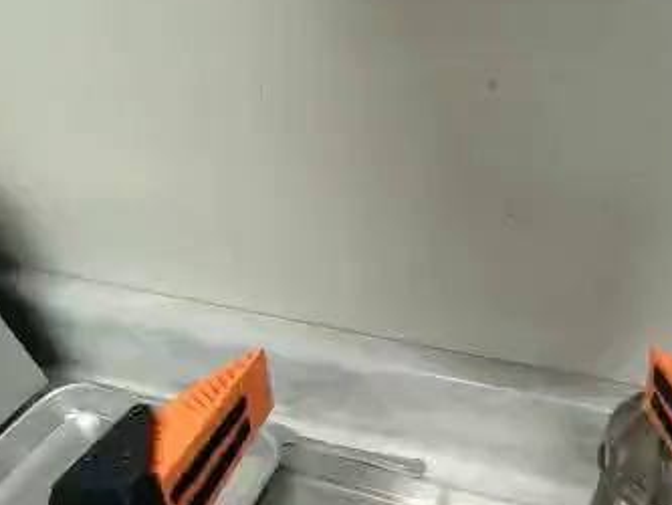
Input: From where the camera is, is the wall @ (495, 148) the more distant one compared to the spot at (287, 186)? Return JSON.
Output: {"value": false}
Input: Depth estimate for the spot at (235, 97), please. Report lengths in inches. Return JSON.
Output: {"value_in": 12.2}
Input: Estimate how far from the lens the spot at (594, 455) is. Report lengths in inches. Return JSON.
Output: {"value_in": 12.4}
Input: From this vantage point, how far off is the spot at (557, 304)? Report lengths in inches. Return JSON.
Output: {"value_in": 11.4}
